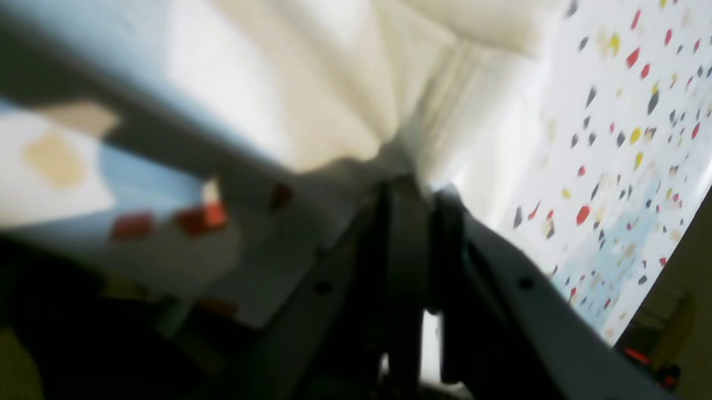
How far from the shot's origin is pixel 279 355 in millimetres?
67

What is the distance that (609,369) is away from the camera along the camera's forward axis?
5.8cm

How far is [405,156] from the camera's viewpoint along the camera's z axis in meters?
0.127

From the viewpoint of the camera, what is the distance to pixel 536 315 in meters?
0.069

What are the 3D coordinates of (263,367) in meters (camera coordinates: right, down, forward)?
(-0.012, 0.023, 0.065)

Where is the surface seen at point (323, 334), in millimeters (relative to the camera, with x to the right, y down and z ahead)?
(-5, 20, 71)

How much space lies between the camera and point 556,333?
6.5cm

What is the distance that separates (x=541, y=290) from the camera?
7.5cm

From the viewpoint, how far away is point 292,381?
6.2cm

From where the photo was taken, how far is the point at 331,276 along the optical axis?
0.084 m

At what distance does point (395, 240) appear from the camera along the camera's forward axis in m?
0.092
